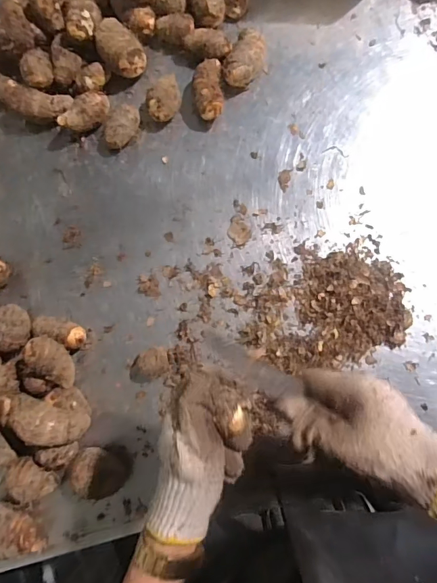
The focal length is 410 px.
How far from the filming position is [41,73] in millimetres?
561

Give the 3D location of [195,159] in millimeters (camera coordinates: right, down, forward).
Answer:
(-32, -184, 572)

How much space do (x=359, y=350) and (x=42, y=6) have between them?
62.3cm

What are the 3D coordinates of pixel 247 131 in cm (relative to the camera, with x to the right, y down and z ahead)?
(4.2, -22.4, 57.0)

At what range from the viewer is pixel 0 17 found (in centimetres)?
54.2

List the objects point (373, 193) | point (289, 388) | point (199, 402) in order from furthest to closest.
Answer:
point (373, 193)
point (289, 388)
point (199, 402)

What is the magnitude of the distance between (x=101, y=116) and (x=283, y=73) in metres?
0.263

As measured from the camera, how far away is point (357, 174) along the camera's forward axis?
0.555 meters

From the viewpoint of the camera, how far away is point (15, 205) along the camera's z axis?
588mm

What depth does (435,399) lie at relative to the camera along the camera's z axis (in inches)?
19.96

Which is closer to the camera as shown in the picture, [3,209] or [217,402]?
[217,402]

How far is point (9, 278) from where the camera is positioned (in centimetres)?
56.9

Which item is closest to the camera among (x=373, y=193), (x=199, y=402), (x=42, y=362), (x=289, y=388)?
(x=199, y=402)

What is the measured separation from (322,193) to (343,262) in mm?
100

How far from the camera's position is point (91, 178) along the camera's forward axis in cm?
58.1

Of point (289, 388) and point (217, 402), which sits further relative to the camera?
point (289, 388)

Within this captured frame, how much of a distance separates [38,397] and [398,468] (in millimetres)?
428

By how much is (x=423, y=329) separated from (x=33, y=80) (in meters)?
0.610

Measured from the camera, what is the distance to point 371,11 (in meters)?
0.577

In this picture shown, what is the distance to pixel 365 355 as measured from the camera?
0.520 meters

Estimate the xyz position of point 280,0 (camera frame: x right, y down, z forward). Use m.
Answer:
(0.093, -0.439, 0.606)

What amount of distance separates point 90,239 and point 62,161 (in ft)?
0.397
